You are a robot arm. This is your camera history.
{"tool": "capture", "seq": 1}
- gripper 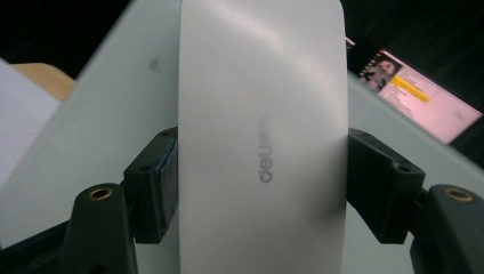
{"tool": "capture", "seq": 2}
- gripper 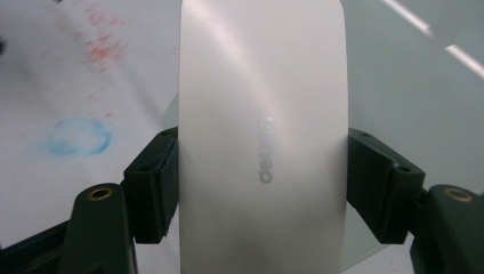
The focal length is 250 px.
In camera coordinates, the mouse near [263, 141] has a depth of 8.7 centimeters.
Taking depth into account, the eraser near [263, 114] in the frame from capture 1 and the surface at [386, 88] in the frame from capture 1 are 158.2 centimeters apart.
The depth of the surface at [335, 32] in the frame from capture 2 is 9.1 centimeters.
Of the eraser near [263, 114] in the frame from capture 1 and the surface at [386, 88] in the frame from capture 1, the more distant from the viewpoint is the surface at [386, 88] in the frame from capture 1.
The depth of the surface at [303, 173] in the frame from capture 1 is 8.9 centimeters.
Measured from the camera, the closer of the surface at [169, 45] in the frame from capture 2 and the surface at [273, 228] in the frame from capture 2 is the surface at [273, 228] in the frame from capture 2.
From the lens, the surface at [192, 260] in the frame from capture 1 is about 8.9 centimeters away.
